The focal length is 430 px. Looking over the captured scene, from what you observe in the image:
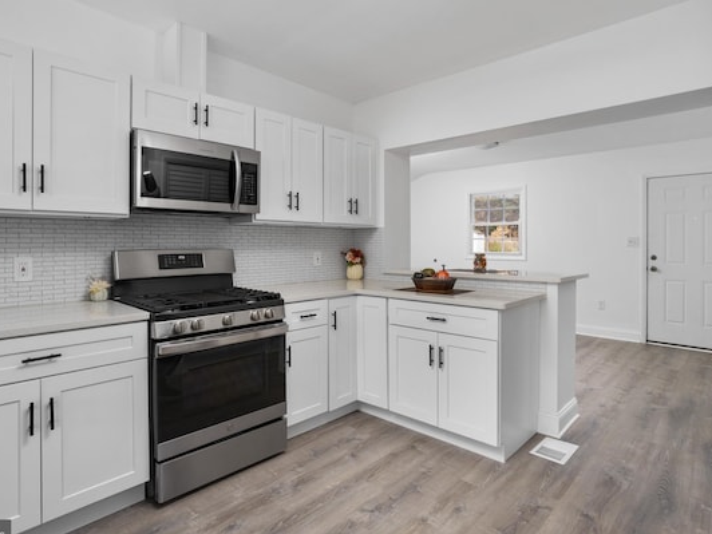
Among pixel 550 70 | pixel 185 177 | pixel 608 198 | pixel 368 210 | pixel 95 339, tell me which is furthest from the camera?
pixel 608 198

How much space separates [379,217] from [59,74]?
2.49m

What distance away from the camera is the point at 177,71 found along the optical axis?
2582mm

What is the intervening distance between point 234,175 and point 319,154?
2.76ft

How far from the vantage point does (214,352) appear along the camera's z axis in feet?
7.17

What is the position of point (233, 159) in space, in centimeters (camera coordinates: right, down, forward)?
(-75, -65, 261)

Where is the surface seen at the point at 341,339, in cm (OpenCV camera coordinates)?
(-10, 50, 302)

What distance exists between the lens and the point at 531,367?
2.83 m

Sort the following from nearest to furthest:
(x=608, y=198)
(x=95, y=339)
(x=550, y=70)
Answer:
(x=95, y=339)
(x=550, y=70)
(x=608, y=198)

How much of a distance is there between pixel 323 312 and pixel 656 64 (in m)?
2.44

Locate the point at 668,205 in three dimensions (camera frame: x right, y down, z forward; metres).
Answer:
(3.68, -0.73, 5.18)

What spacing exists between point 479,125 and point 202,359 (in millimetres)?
2489

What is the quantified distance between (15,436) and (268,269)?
1.93 metres

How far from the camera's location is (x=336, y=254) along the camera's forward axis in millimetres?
3930

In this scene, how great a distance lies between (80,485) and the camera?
1.82 meters

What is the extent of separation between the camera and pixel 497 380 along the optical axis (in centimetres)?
243

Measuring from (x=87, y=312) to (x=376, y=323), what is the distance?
68.4 inches

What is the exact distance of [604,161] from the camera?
18.3 feet

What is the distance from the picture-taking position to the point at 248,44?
2.88 meters

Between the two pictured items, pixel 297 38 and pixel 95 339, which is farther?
pixel 297 38

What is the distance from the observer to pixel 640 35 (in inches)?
99.5

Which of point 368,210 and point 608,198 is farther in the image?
point 608,198

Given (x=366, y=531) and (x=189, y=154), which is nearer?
(x=366, y=531)
